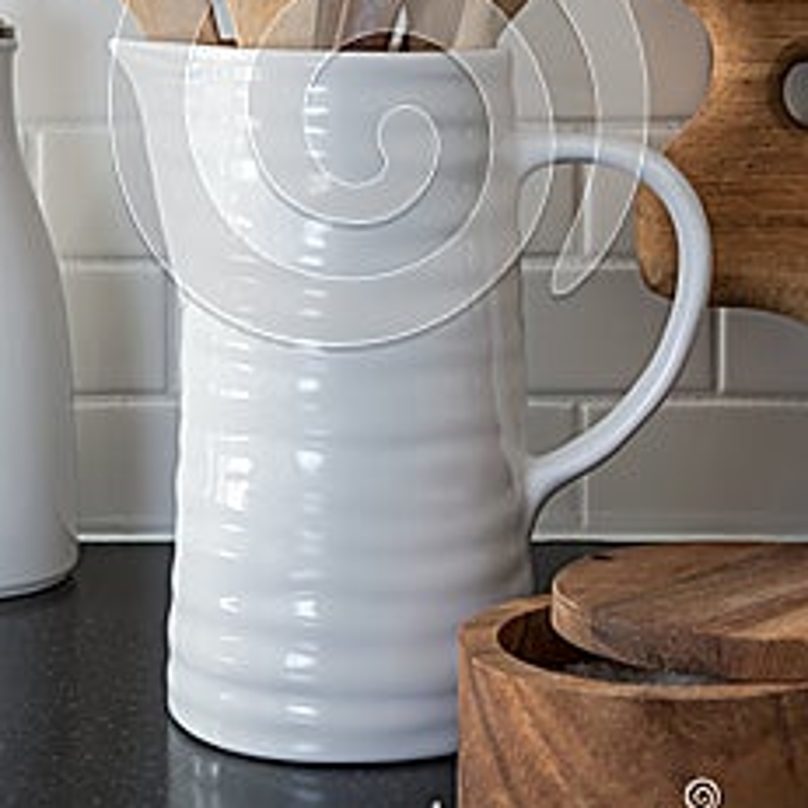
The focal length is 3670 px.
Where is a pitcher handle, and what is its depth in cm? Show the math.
Location: (676, 320)
Edges: (533, 519), (641, 152)
Apparent size = √((641 - 533)² + (519 - 152)²) = 383 px
True size ≈ 13.8 cm
Distance from the camera = focal length · true size / apparent size = 3670 · 13.8 / 383 = 132.2 cm
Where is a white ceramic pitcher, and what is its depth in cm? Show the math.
Location: (355, 379)
Edges: (334, 757), (376, 57)
Apparent size = √((376 - 334)² + (757 - 57)²) = 701 px
True size ≈ 24.6 cm
Distance from the camera = focal length · true size / apparent size = 3670 · 24.6 / 701 = 128.8 cm
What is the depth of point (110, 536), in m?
1.595
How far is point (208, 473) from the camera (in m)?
1.315
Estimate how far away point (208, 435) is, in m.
1.315
